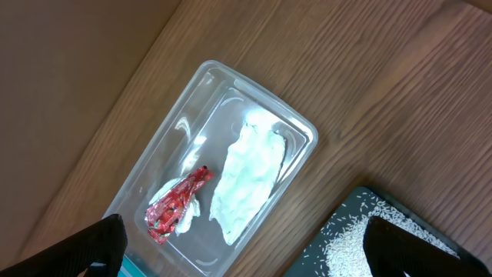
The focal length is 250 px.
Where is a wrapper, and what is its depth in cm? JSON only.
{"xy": [177, 203], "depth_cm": 40.2}
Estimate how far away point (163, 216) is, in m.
0.400
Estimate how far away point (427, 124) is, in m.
0.353
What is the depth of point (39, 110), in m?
0.387
